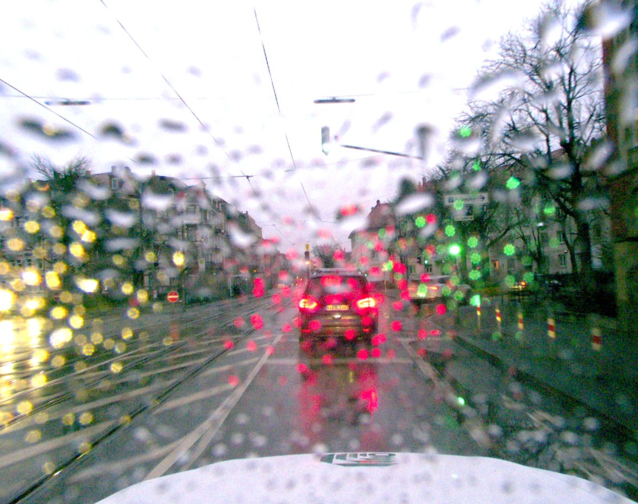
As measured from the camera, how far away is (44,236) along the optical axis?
38.2 m

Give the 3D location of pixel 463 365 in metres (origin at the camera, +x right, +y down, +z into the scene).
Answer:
(2.58, 1.98, 7.95)

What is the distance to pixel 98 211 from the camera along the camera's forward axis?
127 ft

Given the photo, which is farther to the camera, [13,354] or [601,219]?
[13,354]

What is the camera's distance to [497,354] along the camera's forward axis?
8.40 metres

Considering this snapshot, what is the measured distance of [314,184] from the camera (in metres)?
28.3

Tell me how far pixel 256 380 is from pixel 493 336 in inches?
204

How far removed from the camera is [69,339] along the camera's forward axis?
106 feet

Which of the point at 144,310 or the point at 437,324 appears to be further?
the point at 144,310

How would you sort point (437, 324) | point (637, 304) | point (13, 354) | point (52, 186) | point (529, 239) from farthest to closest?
1. point (529, 239)
2. point (52, 186)
3. point (437, 324)
4. point (13, 354)
5. point (637, 304)

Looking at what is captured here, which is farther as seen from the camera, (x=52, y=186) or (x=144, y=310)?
(x=52, y=186)

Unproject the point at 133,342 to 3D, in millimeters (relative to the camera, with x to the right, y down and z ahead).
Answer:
(-10263, 5012, 26388)

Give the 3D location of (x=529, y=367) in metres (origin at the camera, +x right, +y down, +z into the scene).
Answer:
(3.38, 1.83, 7.10)

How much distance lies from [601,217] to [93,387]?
11690 millimetres

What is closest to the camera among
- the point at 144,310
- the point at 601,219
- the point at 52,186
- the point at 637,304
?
the point at 637,304

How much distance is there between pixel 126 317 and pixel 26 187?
1759cm

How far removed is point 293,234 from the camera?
2834cm

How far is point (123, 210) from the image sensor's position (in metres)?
73.4

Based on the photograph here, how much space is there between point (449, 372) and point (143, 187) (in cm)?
7630

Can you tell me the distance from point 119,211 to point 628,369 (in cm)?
7567

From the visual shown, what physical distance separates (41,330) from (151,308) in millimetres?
10216

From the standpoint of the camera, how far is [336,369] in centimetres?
951

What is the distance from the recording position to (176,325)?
89.3ft
